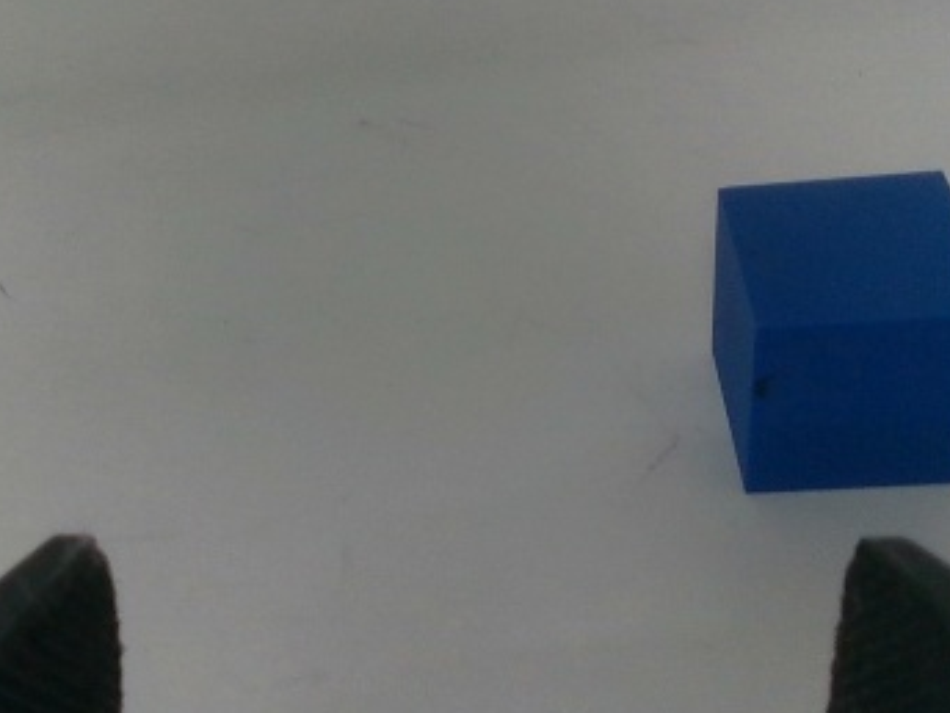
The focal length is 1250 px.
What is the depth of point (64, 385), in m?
0.344
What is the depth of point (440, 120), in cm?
42.9
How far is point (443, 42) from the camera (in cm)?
47.2
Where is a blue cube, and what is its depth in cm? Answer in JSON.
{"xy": [863, 310], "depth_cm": 25.5}
